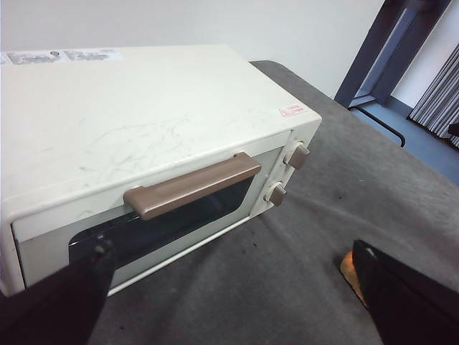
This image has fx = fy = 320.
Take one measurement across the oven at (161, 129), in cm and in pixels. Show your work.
Physical size ≈ 28.7 cm
Edge pixels: (161, 47), (161, 268)
Size in pixels = 268 - 47 = 221 px
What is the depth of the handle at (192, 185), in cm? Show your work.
Physical size ≈ 2.5 cm
Edge pixels: (188, 172), (197, 199)
Size in pixels = √((197 - 188)² + (199 - 172)²) = 28 px
Depth = focal length · physical size / size in pixels = 320 · 2.5 / 28 = 28.6 cm
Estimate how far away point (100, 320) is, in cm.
36.4
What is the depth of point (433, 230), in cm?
66.9
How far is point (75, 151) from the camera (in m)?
0.250
